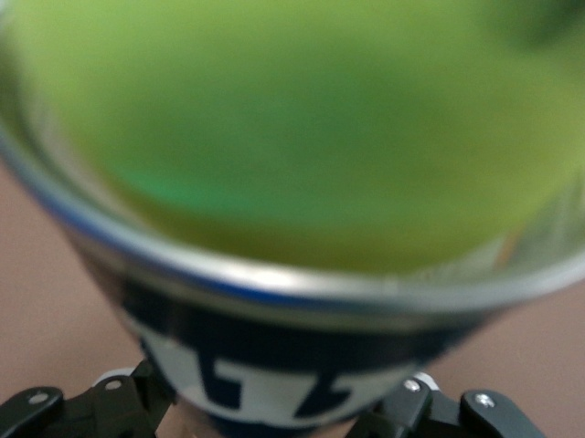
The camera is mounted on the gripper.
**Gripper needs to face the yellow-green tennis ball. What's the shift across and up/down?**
right 4.4 cm, then up 10.6 cm

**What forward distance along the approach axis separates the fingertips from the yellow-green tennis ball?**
3.5 cm

